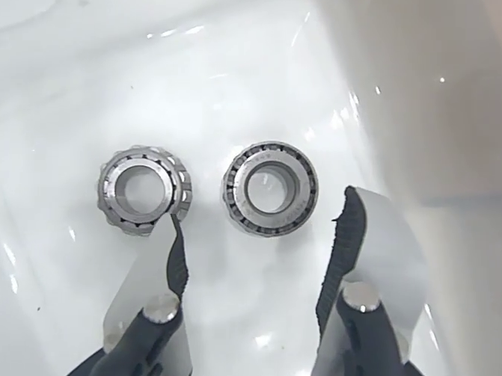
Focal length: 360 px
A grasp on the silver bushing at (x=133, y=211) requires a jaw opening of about 36 millimetres.
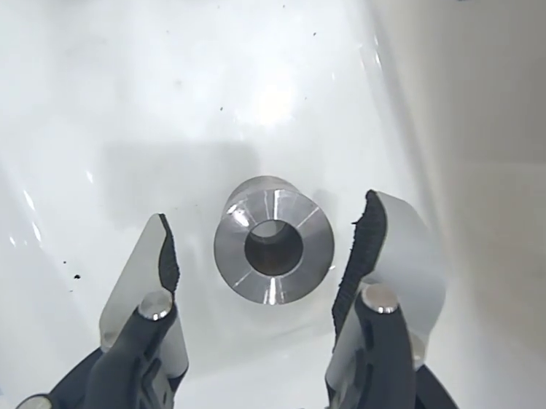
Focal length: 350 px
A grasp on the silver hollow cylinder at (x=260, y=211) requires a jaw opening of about 37 millimetres.
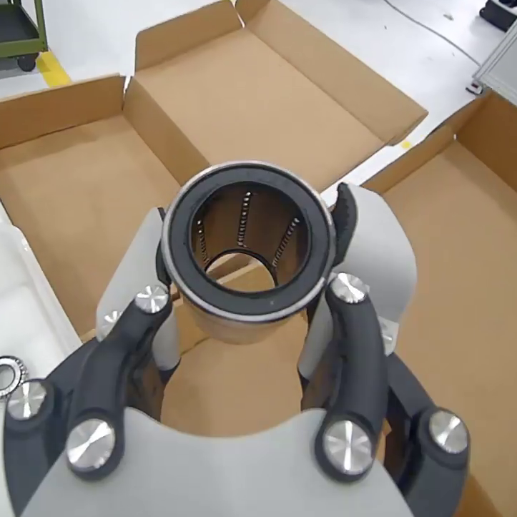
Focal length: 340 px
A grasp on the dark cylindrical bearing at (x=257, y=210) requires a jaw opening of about 49 millimetres.
